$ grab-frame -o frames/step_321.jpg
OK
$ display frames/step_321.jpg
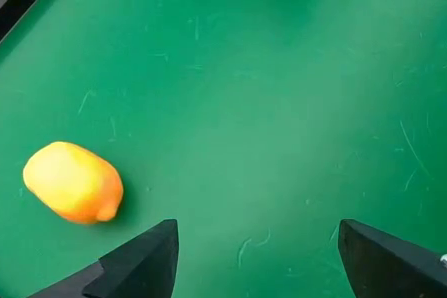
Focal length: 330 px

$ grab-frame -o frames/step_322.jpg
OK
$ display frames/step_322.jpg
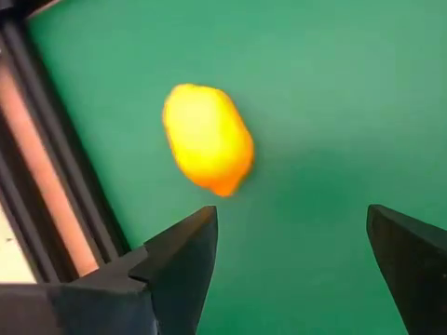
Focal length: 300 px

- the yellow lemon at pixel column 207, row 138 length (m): 0.081
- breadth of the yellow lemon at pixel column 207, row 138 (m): 0.050
